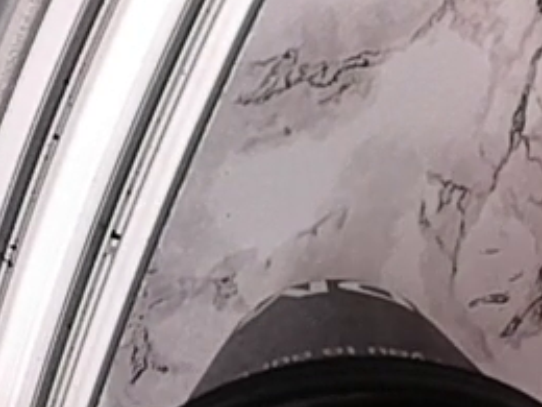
Of the point at (424, 366) and the point at (511, 199), the shallower in depth is the point at (424, 366).
Of the point at (467, 92) and the point at (347, 355), the shallower in depth is the point at (347, 355).
Relative to the camera, the point at (74, 382) sits at a depth of 0.217 metres.
The camera sees the point at (272, 76) at a depth of 0.207 metres.
The distance from the camera to the point at (470, 184) is 0.208 metres.
A straight line from the point at (424, 366) to the point at (272, 76) would be 0.137 metres long.
